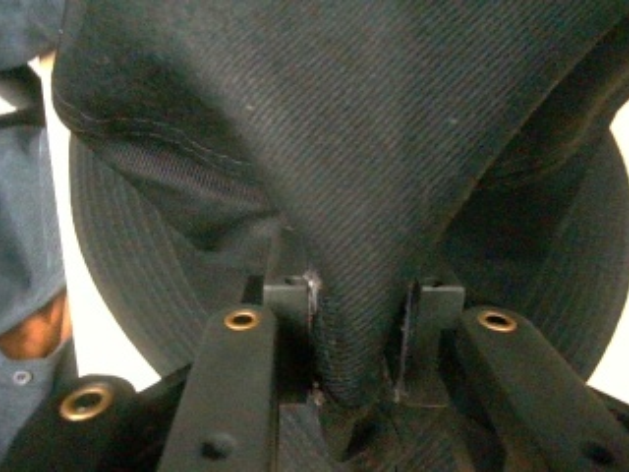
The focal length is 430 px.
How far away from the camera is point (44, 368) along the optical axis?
1.128 ft

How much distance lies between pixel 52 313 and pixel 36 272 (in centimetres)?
4.0

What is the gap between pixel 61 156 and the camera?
1.212ft

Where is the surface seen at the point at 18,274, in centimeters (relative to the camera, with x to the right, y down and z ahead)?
(-26.2, 3.4, 36.8)

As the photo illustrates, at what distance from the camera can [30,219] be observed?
1.258 feet

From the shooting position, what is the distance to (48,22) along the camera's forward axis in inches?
12.63

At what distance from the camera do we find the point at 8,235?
1.238 ft

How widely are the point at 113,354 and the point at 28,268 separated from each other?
0.116 metres

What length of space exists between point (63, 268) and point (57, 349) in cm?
7.0

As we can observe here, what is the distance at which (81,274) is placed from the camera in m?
0.359

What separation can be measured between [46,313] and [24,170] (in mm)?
139

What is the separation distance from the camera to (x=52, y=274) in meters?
0.375

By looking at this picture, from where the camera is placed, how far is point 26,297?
0.365 metres

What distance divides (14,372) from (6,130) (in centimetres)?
24.7

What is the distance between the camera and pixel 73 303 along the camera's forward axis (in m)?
0.356

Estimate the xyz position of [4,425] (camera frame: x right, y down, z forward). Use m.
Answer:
(-0.263, 0.161, 0.352)

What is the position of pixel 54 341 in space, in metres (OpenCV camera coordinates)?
(-0.230, 0.093, 0.369)
